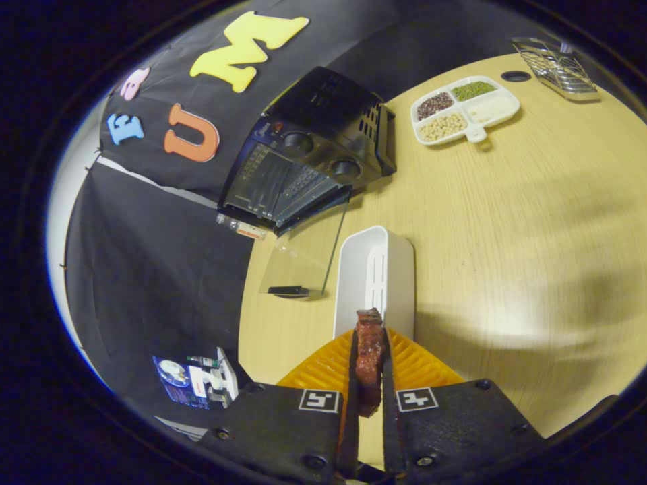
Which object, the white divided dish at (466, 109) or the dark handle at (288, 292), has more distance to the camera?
The dark handle
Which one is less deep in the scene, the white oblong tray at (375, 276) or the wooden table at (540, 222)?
The wooden table
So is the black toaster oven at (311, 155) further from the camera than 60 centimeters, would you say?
No
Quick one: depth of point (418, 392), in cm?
5.6 centimeters
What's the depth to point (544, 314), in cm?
8.4 centimeters
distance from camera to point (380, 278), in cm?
23.4 centimeters
